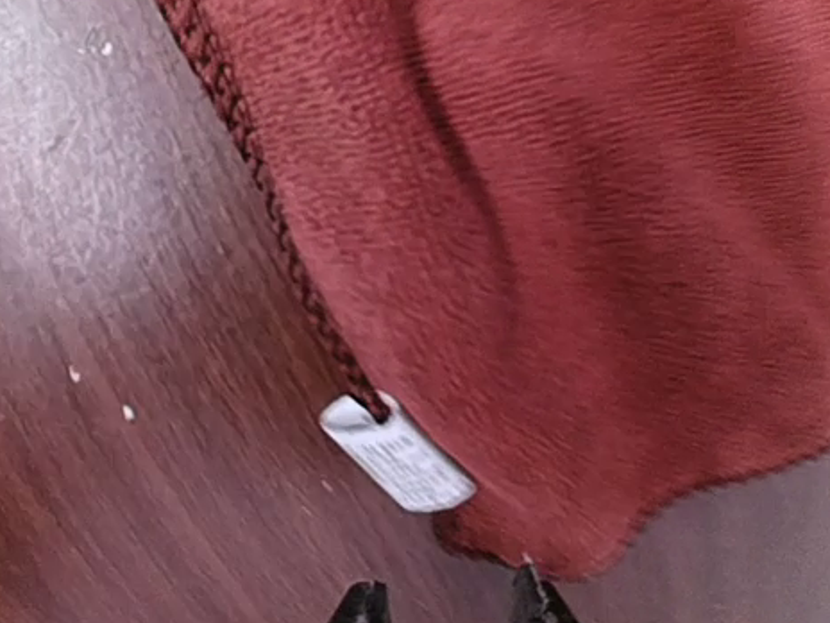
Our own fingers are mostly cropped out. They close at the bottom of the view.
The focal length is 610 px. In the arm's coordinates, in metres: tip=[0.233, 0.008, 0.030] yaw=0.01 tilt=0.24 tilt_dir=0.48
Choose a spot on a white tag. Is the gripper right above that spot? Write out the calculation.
White tag: pixel (399, 455)
Where the gripper would land: (424, 516)
Error right in the picture ≈ -0.005 m
Error up in the picture ≈ 0.017 m
Picture right, in the arm's axes = (cos(yaw), sin(yaw)) = (cos(0.01), sin(0.01)) = (1.000, 0.010)
Picture up, in the arm's axes = (-sin(yaw), cos(yaw)) = (-0.010, 1.000)
Move = error right · picture right + error up · picture up = -0.005 · (1.000, 0.010) + 0.017 · (-0.010, 1.000) = (-0.005, 0.017) m
Goal = tip + move = (0.233, 0.008) + (-0.005, 0.017) = (0.228, 0.025) m
Distance to move = √((-0.005)² + 0.017²) = 0.018 m
Lined up (within 0.02 m)? 0.018 < 0.02, so yes
